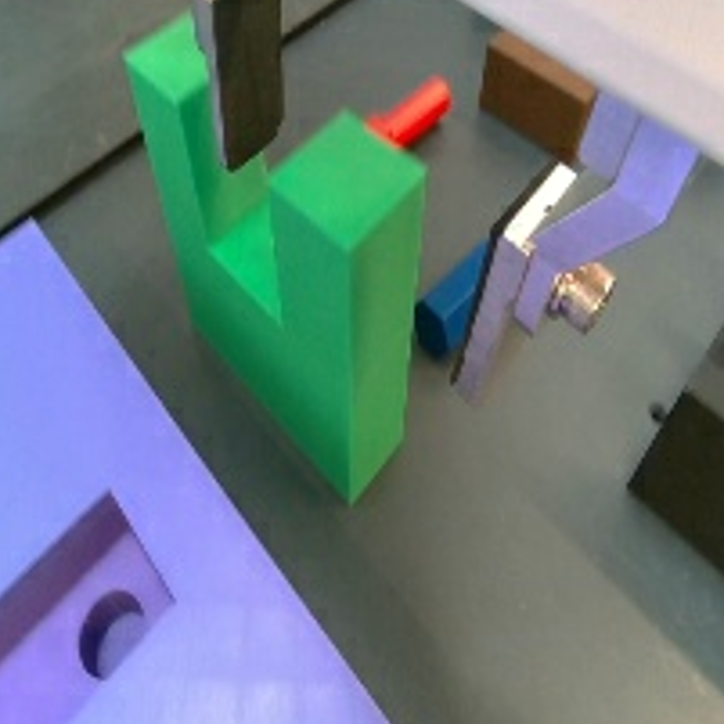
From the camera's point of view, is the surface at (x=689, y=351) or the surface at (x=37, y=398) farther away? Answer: surface at (x=689, y=351)
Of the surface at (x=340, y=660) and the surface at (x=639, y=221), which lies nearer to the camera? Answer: surface at (x=639, y=221)
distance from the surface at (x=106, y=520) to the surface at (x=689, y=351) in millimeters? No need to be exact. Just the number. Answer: 232
